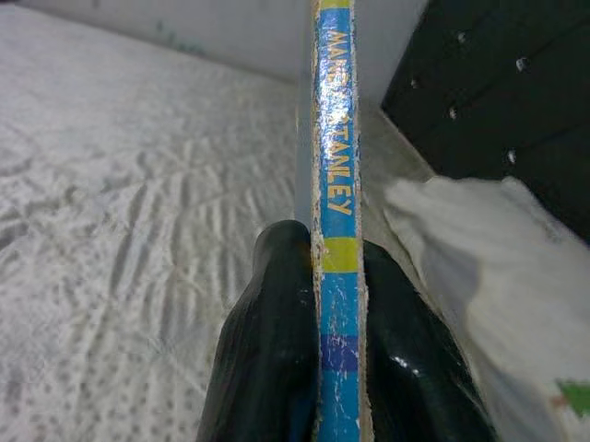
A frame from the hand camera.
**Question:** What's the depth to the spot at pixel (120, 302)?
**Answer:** 44.8 cm

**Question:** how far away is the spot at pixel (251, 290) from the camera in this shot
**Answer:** 7.2 cm

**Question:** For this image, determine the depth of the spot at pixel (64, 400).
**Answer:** 35.0 cm

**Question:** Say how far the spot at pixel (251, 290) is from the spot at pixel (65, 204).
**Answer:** 57.8 cm

